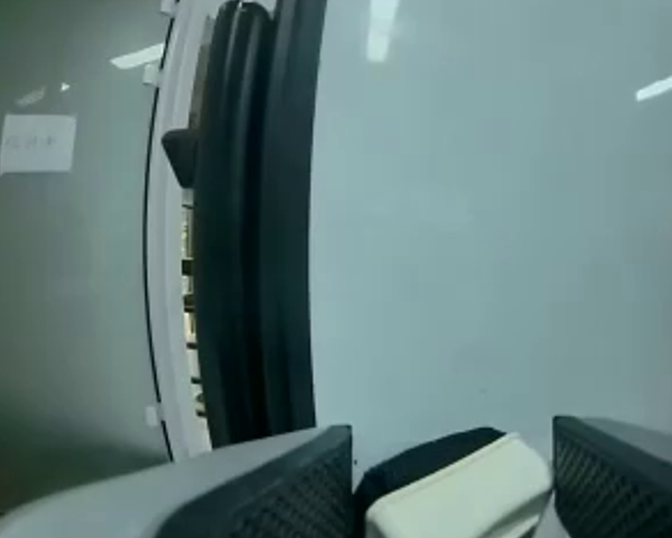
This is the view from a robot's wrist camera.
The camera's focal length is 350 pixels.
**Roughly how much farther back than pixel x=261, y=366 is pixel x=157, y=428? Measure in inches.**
51.8

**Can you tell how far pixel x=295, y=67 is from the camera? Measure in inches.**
4.9

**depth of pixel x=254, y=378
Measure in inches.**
5.1

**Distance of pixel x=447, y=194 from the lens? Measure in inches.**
5.0

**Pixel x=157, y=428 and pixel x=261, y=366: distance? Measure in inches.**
64.9

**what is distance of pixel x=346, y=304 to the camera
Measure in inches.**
5.2

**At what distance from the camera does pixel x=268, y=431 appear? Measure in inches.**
5.2

